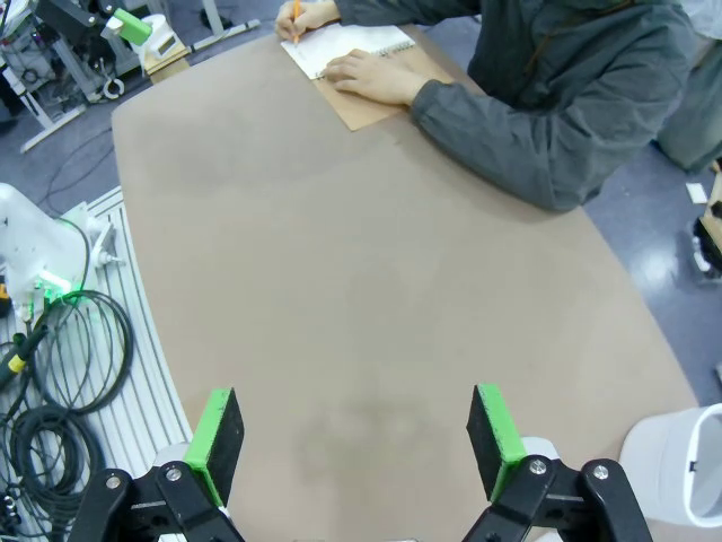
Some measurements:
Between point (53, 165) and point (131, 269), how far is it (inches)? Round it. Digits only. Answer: 65
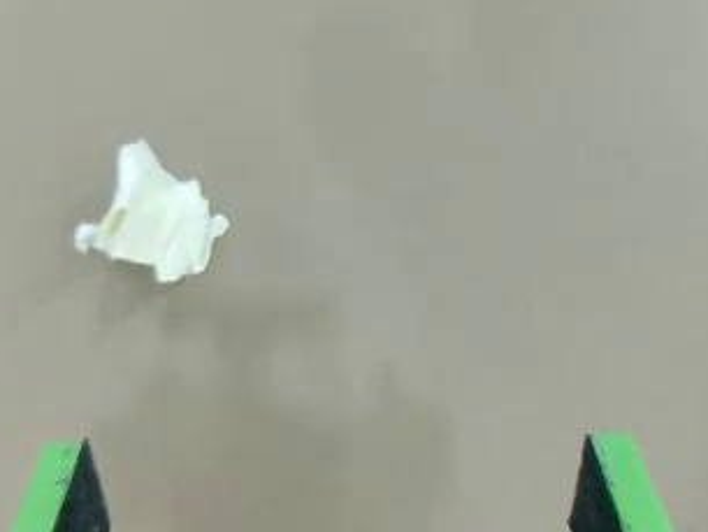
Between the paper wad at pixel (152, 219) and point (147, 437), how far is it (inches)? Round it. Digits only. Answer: 4
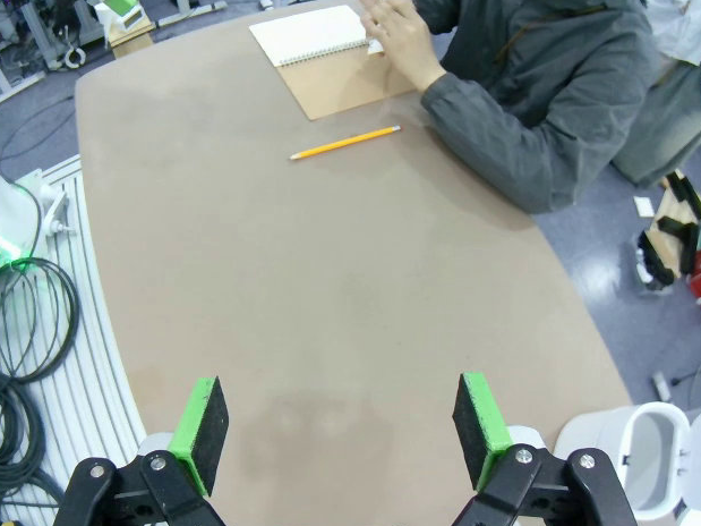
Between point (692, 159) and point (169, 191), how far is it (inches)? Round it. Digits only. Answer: 119
